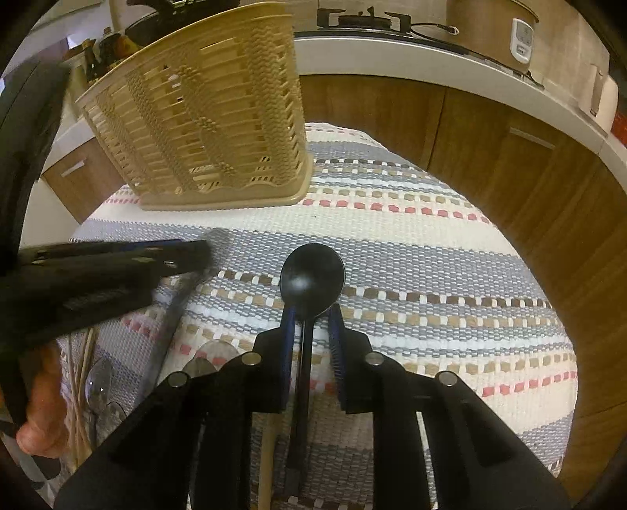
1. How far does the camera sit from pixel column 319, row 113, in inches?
Looking through the camera, pixel column 319, row 113 is about 11.8 inches away.
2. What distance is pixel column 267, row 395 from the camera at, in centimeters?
From where the picture was taken, pixel column 267, row 395 is about 6.8 centimeters away.
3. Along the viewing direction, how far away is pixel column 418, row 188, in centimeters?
Relative to the camera, pixel column 418, row 188 sits at a depth of 17.7 centimeters.
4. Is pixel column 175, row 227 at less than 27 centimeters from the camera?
Yes.
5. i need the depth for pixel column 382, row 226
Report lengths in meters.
Pixel column 382, row 226 has a depth from the camera of 0.161 meters.
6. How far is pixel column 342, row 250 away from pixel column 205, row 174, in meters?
A straight line from pixel column 342, row 250 to pixel column 205, row 174 would be 0.115 meters long.
